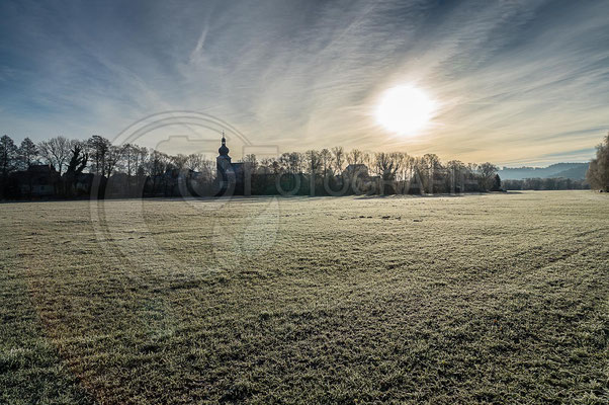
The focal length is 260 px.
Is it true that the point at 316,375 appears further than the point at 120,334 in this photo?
No

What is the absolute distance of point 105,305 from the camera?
5.19 meters

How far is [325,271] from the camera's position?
23.7 ft

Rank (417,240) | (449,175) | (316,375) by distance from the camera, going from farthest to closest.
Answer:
(449,175), (417,240), (316,375)

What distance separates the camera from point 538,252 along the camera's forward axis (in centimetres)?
870

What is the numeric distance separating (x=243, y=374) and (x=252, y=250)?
6.60 m

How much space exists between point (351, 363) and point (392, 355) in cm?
61

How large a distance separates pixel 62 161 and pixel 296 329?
263 ft

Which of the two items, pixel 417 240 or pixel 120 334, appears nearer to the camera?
pixel 120 334

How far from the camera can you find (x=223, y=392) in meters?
2.99

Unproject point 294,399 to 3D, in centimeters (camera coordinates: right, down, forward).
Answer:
(-11, 223, 291)

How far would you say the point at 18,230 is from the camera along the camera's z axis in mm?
13984

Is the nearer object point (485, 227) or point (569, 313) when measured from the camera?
point (569, 313)

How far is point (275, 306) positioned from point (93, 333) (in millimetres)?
3018

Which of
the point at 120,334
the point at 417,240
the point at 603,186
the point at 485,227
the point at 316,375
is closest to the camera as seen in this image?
the point at 316,375

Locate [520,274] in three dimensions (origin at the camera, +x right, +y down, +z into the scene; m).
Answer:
(5.65, 1.89, 6.70)

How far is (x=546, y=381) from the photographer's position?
3121 mm

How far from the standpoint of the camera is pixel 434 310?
486cm

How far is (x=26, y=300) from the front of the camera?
5.41 m

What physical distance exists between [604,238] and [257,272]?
14.6 meters

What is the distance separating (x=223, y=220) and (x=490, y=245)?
15.9 meters

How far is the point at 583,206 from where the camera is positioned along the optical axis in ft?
87.8

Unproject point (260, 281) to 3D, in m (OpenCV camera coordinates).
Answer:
(-1.12, 2.02, 6.52)
